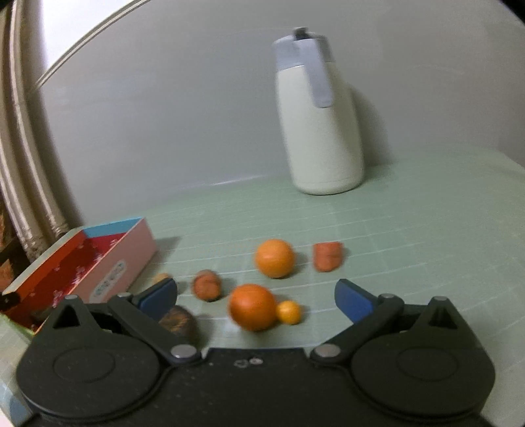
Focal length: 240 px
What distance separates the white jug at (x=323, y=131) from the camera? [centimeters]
~33.2 centimeters
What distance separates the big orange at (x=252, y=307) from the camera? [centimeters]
~17.3 centimeters
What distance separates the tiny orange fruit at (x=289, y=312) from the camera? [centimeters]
~17.6 centimeters
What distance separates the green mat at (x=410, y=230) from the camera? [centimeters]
~24.3 centimeters
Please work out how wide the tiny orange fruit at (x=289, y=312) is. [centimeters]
~2.0 centimeters
